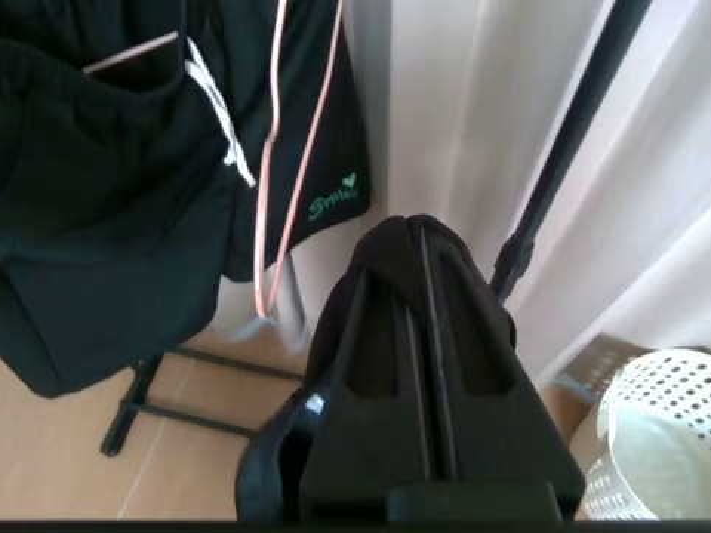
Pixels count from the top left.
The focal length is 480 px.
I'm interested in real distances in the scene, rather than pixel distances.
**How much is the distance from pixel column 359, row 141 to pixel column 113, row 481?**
1055 mm

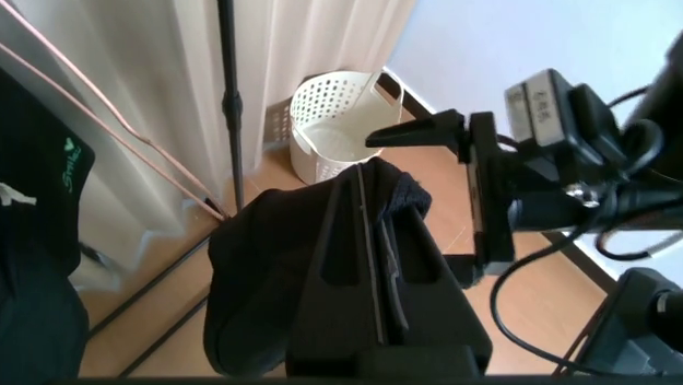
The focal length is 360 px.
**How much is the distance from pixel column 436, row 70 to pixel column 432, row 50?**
89 mm

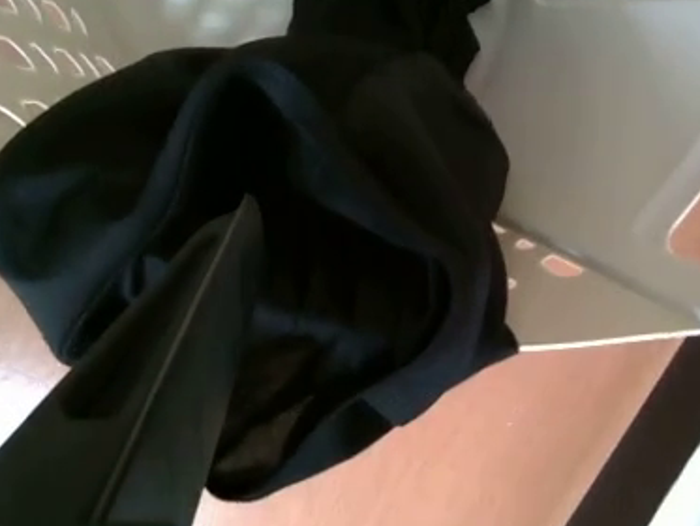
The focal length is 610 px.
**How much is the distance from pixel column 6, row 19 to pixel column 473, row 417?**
522 mm

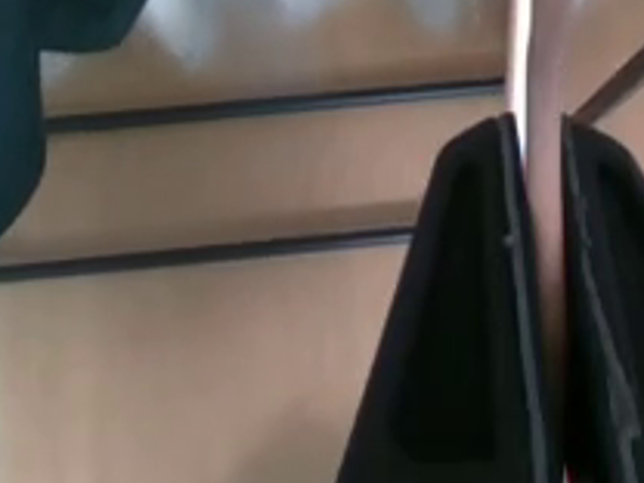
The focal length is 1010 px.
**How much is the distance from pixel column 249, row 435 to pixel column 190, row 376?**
98 mm

